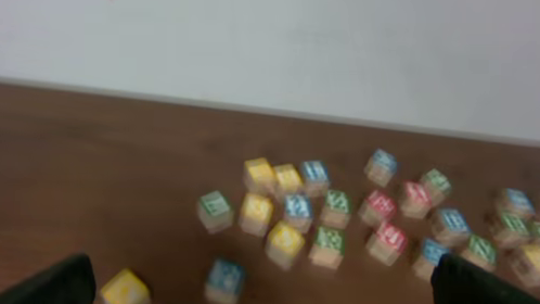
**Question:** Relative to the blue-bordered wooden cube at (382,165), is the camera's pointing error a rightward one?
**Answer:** No

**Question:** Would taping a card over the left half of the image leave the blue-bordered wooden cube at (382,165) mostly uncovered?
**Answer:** Yes

